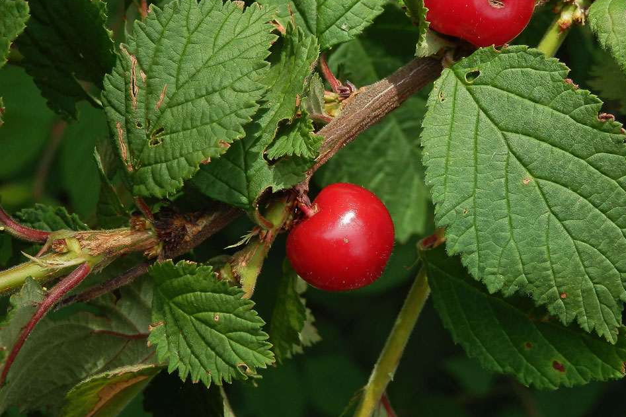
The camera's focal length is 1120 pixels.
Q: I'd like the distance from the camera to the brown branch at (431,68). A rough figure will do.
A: The depth is 5 inches.
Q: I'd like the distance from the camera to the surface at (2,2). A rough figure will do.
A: The depth is 5 inches.
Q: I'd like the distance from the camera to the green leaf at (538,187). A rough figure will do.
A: The depth is 5 inches.
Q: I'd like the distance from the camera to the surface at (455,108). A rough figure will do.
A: The depth is 5 inches.
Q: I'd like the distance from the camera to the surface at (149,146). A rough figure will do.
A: The depth is 5 inches.
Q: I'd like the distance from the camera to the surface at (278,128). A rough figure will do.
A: The depth is 5 inches.
